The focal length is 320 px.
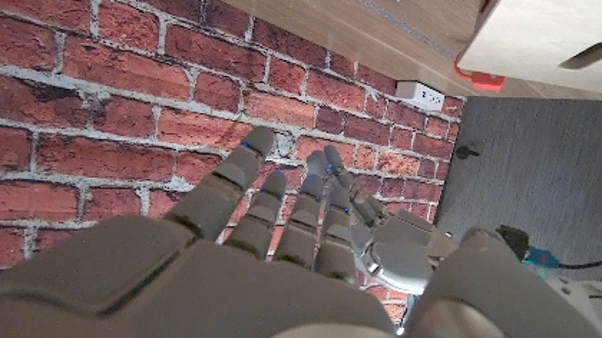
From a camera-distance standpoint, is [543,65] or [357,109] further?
[357,109]

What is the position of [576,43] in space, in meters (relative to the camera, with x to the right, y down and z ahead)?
(0.167, -0.070, 0.179)

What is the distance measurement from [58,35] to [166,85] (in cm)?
15.3

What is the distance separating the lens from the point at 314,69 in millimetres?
758

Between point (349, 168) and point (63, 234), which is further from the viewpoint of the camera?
point (349, 168)

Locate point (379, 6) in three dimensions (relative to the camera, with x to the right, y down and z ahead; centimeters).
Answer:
(11.9, -22.3, 47.7)

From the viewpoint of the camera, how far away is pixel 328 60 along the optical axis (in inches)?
30.63

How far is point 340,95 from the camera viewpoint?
0.815 metres

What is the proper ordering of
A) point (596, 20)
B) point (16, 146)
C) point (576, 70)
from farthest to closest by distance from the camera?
1. point (16, 146)
2. point (576, 70)
3. point (596, 20)

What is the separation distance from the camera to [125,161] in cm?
60.1

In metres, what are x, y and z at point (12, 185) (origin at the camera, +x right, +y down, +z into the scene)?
(-0.428, 0.025, 0.536)

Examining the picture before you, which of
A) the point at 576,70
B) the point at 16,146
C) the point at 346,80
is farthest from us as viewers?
the point at 346,80

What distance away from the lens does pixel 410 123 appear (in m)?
0.974

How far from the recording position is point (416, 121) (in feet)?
3.228

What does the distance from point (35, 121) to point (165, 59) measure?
20.9 cm

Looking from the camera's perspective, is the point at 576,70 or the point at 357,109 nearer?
the point at 576,70

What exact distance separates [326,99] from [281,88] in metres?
0.128

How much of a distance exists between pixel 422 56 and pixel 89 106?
60.8 cm

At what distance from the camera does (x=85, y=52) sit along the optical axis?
1.818ft

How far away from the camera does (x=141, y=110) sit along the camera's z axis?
1.974ft

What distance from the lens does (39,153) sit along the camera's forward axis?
0.547m

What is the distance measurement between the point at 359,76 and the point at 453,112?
0.417m

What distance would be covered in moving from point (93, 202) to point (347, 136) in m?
0.558
